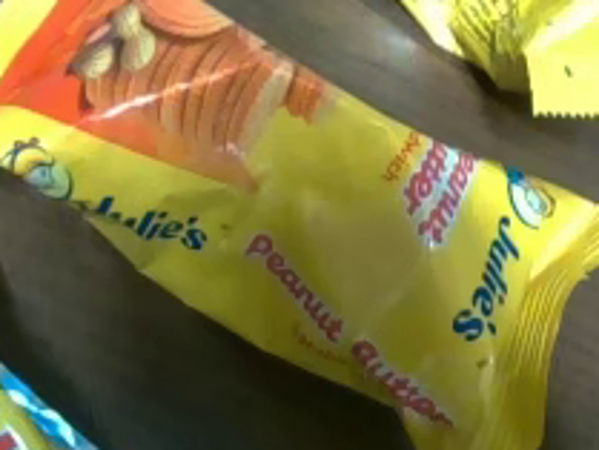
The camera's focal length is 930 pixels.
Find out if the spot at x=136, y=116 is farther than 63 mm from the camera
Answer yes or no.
Yes.
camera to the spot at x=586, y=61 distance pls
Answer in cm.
Its depth is about 18.1 cm.
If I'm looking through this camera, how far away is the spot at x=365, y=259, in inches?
That's 5.8 in.
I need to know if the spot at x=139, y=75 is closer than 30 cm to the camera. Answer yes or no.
Yes.
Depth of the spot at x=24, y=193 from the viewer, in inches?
Roughly 6.3 in.
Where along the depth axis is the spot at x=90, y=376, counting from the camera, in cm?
The depth is 15.3 cm.
